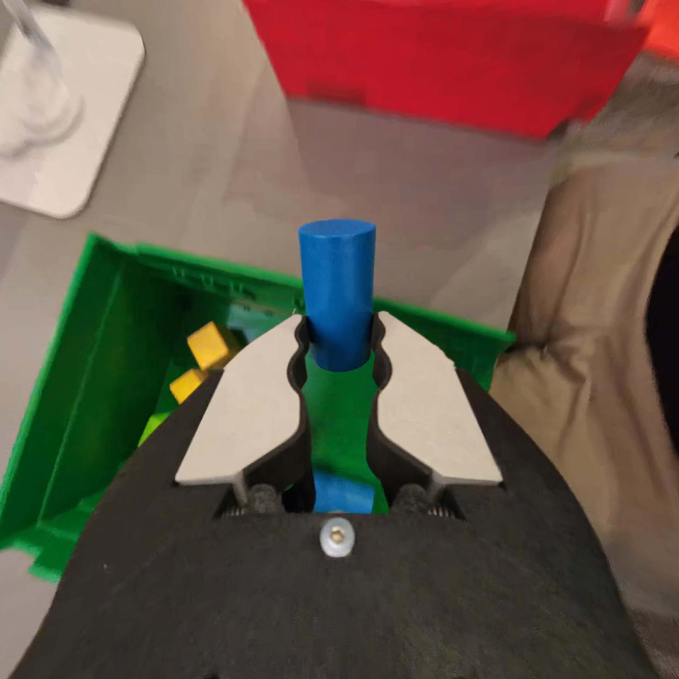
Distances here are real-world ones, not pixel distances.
dist the point at column 524, row 367 to the point at column 352, row 244 = 289 millimeters
the point at column 524, row 367 depth estimate = 305 millimeters
the point at column 352, row 244 camera distance = 100 millimeters
camera range to the point at column 144, row 9 = 326 millimeters
the point at column 673, row 454 camera range = 221 millimeters
depth diff the point at column 138, row 164 - the point at column 219, row 466 = 246 millimeters
